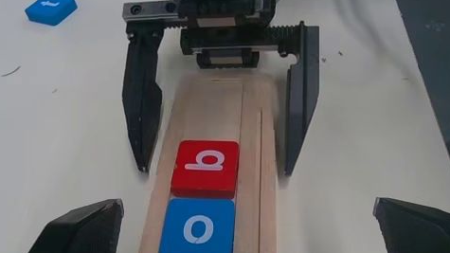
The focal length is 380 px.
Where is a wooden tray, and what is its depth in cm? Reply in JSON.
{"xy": [220, 106], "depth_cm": 21.9}
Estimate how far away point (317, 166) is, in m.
0.205
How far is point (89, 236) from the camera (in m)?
0.080
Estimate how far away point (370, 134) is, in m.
0.217
